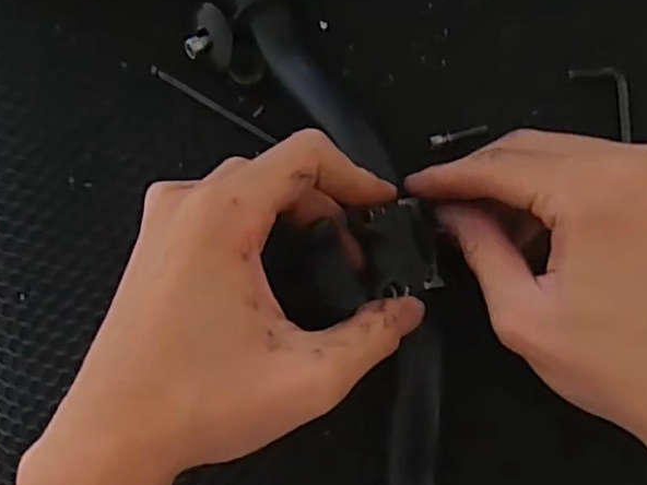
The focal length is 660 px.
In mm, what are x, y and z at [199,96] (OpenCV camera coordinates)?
(-59, -68, 314)

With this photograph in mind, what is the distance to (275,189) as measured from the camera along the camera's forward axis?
0.708 feet

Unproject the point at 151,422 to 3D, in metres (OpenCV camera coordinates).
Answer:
(-0.051, 0.054, 0.191)

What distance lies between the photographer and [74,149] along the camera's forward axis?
0.315 meters

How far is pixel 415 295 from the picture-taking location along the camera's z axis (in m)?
0.255

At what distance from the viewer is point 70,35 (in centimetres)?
32.3

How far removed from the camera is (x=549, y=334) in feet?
0.707

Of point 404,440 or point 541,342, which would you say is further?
point 404,440

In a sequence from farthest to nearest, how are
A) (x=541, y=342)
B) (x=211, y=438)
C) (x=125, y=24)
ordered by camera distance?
(x=125, y=24) → (x=541, y=342) → (x=211, y=438)

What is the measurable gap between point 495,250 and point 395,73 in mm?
112

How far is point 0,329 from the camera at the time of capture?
30.5cm

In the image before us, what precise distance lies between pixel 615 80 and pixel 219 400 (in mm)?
229

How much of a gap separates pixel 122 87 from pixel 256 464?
187mm

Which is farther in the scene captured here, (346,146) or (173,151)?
(173,151)

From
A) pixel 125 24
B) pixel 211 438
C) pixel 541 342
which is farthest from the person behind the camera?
pixel 125 24

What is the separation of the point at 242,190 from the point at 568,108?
0.562 ft

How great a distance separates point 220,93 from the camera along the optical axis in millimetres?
314

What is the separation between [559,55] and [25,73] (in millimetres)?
251

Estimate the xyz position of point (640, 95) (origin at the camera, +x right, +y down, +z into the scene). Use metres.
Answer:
(0.140, -0.064, 0.301)

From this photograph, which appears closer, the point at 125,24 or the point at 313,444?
the point at 313,444

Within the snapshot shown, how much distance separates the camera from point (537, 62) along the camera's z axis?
0.310m

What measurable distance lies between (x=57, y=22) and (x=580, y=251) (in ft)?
0.863

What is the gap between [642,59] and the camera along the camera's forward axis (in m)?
0.304
